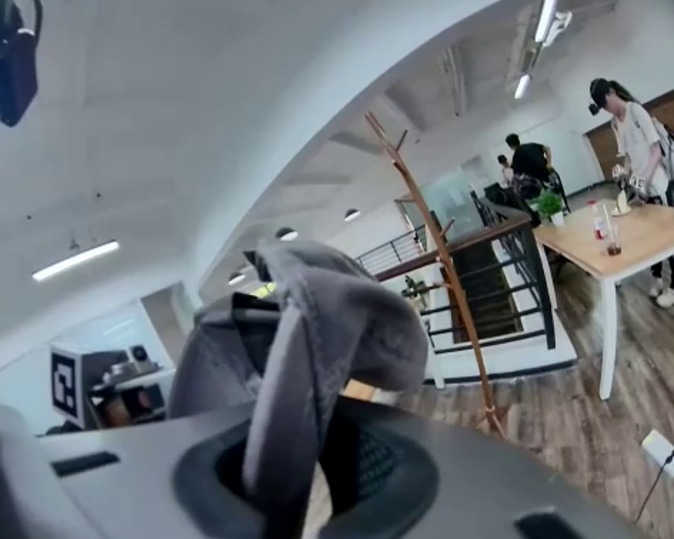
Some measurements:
(1) Camera-to-pixel (296,130) range, in metres?
Solution: 1.59 m
(2) Roughly how far is pixel (454,141) from pixel (447,131) in the actual scene, in metres?
Solution: 0.35 m
(3) I want to know how far pixel (147,160) is from the camera. Answer in metres.
Solution: 2.09 m
(4) Depth-wise, which is further back, pixel (410,397) or pixel (454,141)?
Solution: pixel (454,141)
(5) Depth reading at pixel (140,220), in metres?
Solution: 2.83 m
(6) Of pixel (447,131) and pixel (232,287), which sits deeper in the scene?
Solution: pixel (232,287)
(7) Q: distance between pixel (232,287) and pixel (410,397), in metres?
Solution: 6.67 m
